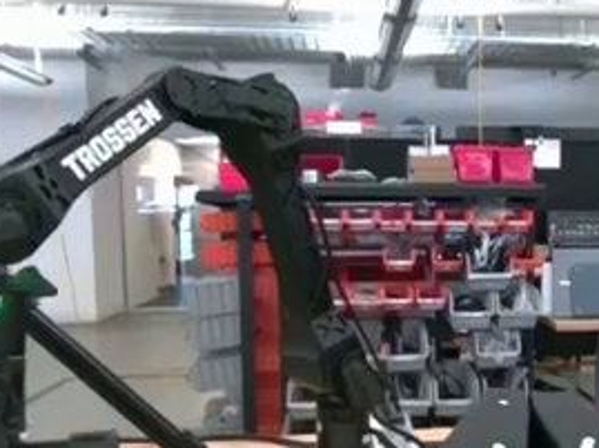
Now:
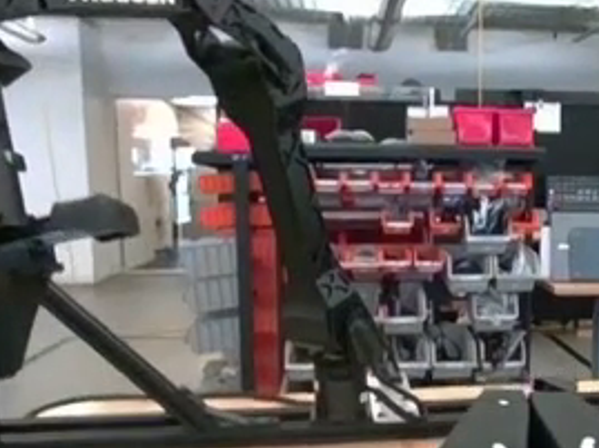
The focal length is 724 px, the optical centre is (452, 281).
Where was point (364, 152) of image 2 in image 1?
[365, 191]
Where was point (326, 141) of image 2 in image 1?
[328, 180]
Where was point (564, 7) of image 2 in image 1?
[562, 46]
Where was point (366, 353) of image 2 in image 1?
[363, 397]
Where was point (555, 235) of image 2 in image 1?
[556, 271]
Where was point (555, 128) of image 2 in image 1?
[555, 164]
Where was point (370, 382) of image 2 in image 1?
[372, 424]
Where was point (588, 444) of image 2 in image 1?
on the gripper
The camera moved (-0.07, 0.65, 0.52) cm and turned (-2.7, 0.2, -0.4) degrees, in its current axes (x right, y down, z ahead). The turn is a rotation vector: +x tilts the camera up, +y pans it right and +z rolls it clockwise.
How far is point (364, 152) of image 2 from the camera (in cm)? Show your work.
Match in image 1: (365, 191)
Lens distortion: small
With the camera's turn undone = (365, 191) rotated by (2.7, -0.2, 0.4) degrees = (363, 155)
Disparity in y = 155 - 152 = 3 px, too small to triangulate
Estimated depth ≈ 228.9 cm
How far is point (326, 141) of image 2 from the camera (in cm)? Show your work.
Match in image 1: (328, 180)
Lens distortion: small
With the camera's turn undone = (328, 180) rotated by (2.7, -0.2, 0.4) degrees = (325, 144)
Disparity in y = 144 - 141 = 3 px, too small to triangulate
Estimated depth ≈ 229.8 cm
